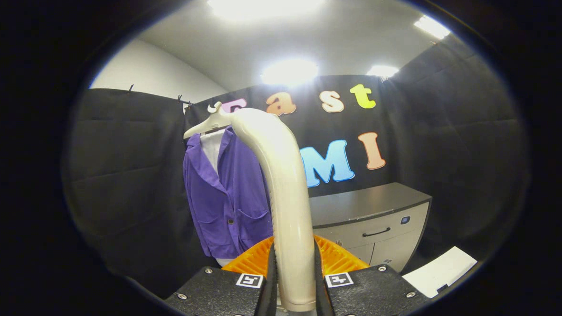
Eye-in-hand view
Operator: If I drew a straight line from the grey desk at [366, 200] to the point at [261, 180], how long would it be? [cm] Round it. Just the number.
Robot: 44
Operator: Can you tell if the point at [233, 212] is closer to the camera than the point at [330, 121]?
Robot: Yes
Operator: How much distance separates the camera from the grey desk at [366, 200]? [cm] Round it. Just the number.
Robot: 56
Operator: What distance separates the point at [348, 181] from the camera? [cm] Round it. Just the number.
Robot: 96
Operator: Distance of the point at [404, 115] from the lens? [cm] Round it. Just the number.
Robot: 85
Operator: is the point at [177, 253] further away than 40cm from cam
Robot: Yes
